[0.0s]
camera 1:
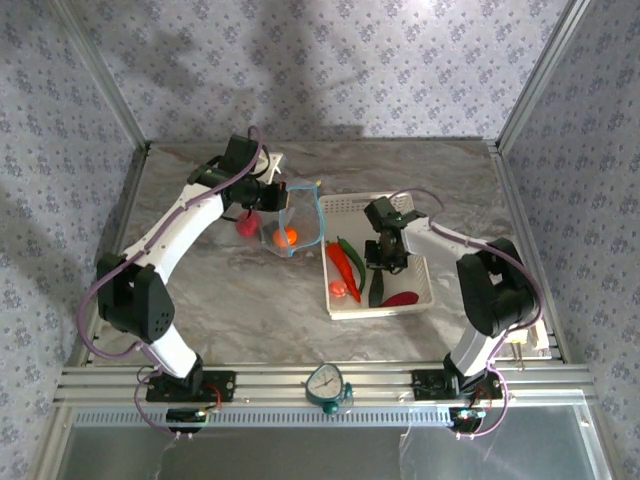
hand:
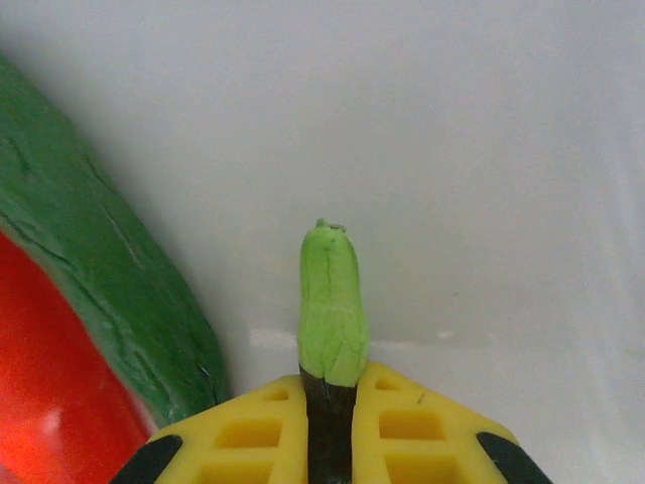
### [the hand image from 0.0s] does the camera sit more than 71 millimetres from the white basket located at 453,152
Yes

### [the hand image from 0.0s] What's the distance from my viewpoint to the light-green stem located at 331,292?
79 millimetres

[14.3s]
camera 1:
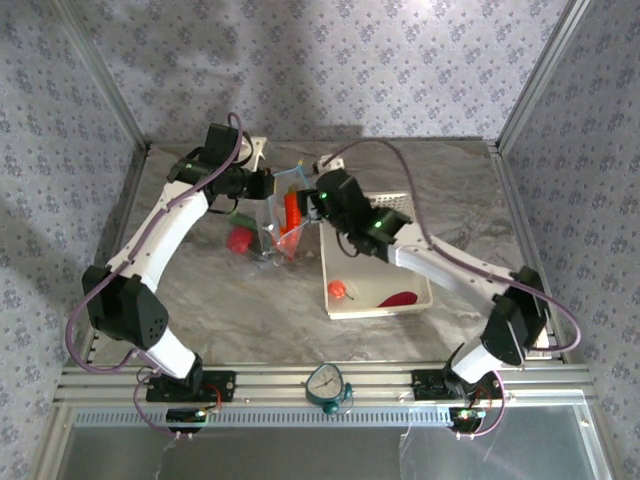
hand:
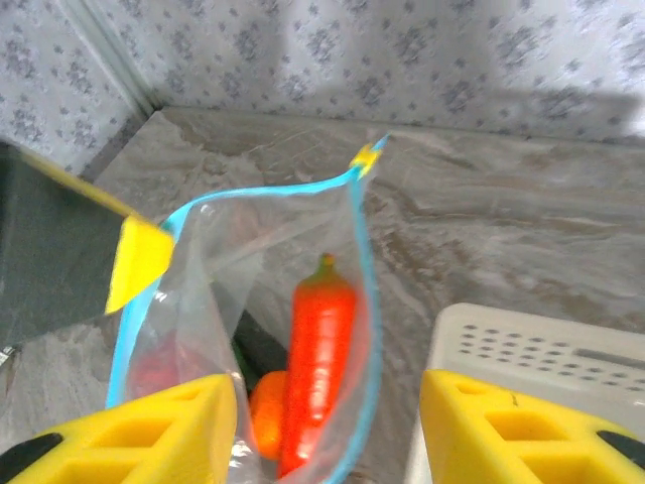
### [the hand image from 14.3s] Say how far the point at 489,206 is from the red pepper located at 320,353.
287 millimetres

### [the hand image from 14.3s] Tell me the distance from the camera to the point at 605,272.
361 millimetres

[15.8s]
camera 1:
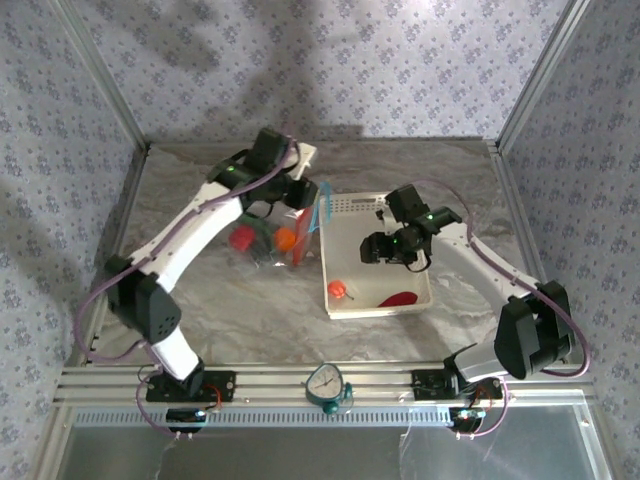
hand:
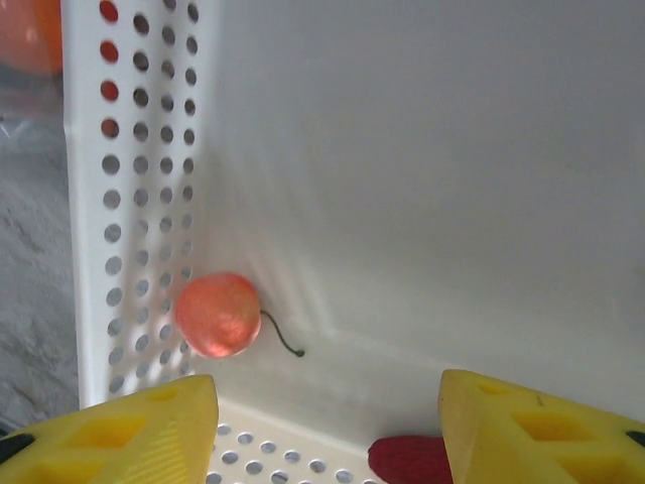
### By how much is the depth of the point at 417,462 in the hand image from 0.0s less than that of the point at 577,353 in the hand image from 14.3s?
213 millimetres

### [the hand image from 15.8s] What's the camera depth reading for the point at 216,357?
200 millimetres

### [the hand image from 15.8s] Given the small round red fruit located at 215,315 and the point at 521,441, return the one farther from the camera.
The small round red fruit located at 215,315

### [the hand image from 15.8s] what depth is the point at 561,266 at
170 millimetres

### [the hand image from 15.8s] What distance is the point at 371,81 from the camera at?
184 millimetres

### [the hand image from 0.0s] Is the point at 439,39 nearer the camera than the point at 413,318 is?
Yes

